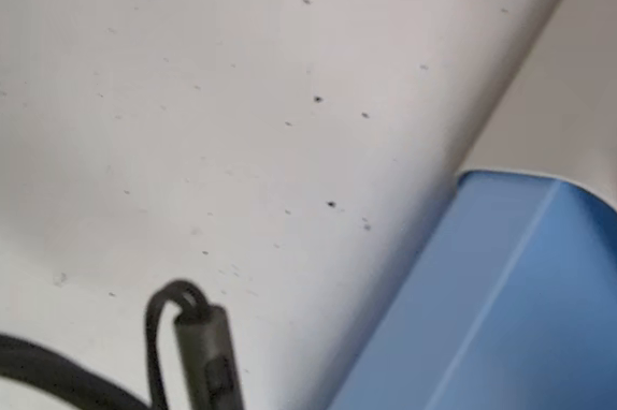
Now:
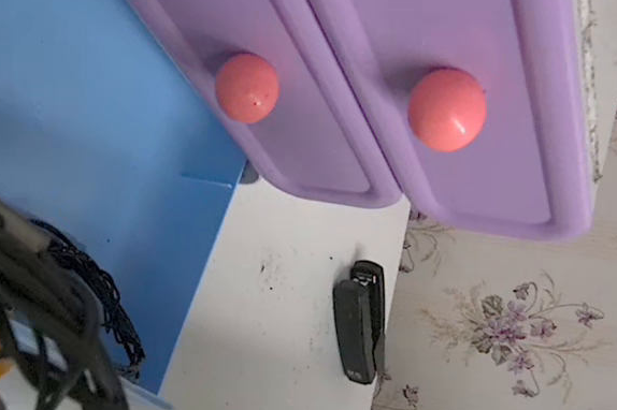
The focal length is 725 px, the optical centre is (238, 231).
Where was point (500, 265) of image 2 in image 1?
out of view
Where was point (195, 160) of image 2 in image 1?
out of view
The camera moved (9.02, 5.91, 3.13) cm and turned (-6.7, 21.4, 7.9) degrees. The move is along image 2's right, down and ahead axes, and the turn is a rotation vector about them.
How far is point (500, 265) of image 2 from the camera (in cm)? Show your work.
Match in image 1: out of view, so can't triangulate
Depth ≈ 80.2 cm
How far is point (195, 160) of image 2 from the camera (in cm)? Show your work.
Match in image 1: out of view, so can't triangulate
Depth ≈ 39.0 cm
